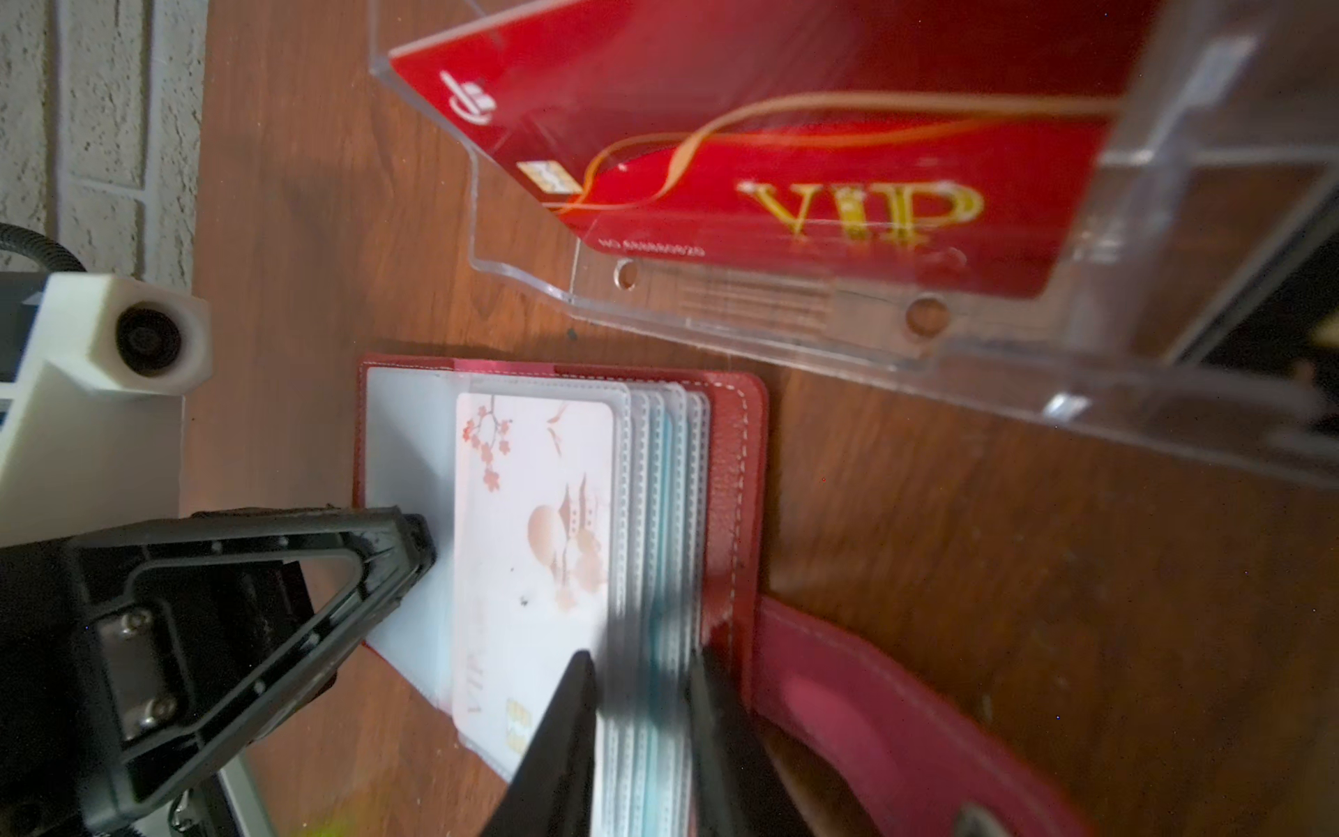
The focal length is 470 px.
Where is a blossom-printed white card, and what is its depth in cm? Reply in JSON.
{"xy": [532, 446], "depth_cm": 10.2}
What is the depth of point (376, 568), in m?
0.132
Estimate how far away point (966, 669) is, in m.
0.075
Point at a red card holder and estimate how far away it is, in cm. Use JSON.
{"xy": [736, 393], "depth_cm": 9.2}
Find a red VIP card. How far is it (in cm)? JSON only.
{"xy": [816, 137], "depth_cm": 5.4}
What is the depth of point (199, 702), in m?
0.122
